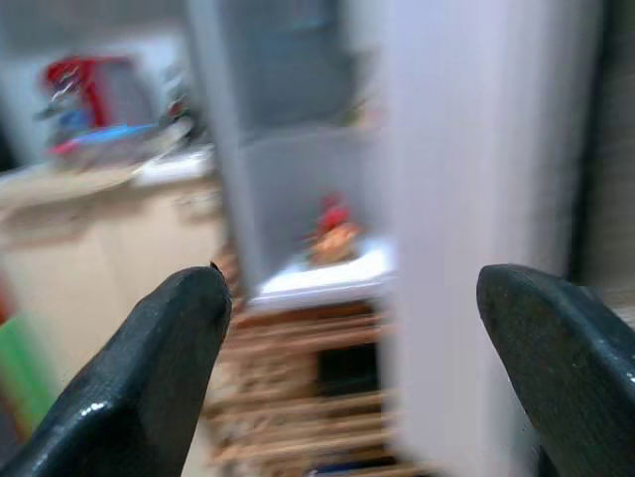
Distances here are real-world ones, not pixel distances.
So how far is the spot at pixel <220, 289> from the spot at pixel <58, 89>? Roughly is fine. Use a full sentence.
The spot at pixel <220, 289> and the spot at pixel <58, 89> sit about 122 centimetres from each other.
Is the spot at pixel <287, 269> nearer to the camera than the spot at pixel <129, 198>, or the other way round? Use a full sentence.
Of the spot at pixel <129, 198> and the spot at pixel <287, 269>, the camera is closer to the spot at pixel <287, 269>.
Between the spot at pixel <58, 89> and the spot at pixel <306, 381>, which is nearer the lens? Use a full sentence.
Between the spot at pixel <306, 381> and the spot at pixel <58, 89>, the one closer to the camera is the spot at pixel <306, 381>.
